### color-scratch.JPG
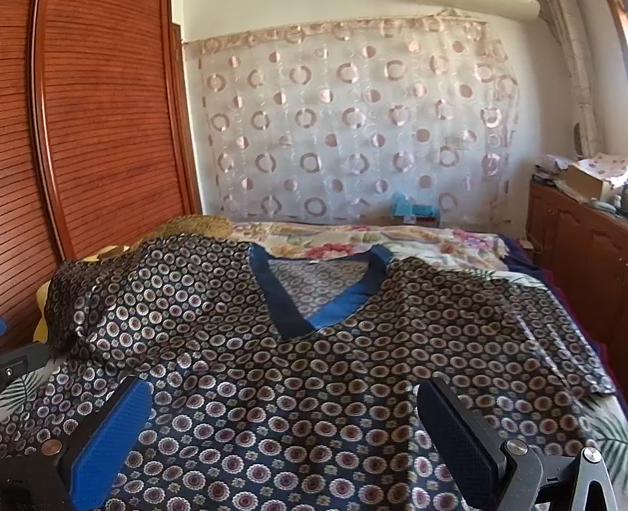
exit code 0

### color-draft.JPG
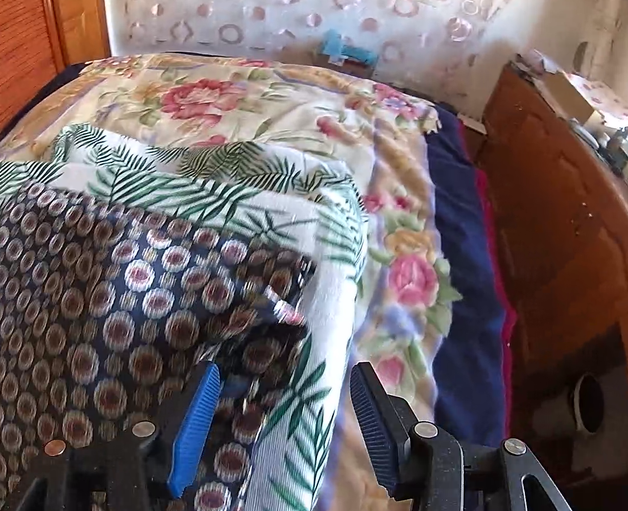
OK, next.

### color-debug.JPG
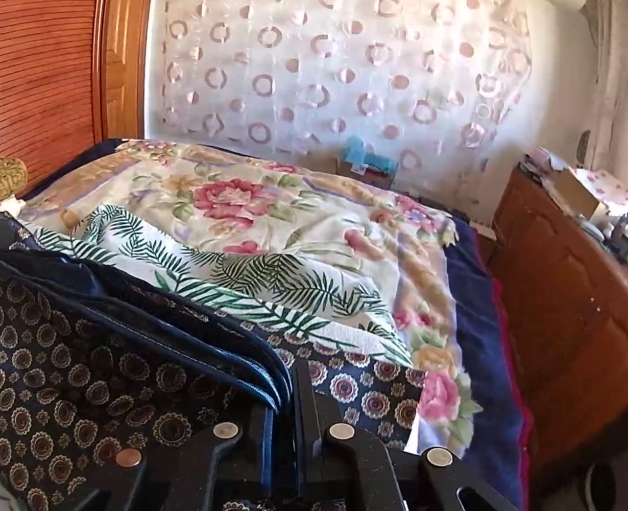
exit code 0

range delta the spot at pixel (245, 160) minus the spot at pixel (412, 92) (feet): -1.1
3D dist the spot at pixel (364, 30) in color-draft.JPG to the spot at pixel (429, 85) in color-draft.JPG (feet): 1.5
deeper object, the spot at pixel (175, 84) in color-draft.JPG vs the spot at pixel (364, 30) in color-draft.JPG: spot at pixel (364, 30) in color-draft.JPG
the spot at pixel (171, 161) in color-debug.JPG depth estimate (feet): 3.4
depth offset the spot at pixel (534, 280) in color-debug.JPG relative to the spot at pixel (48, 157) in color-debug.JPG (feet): 1.5
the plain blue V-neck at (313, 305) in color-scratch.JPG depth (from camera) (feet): 1.3
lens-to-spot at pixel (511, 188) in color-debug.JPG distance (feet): 5.1
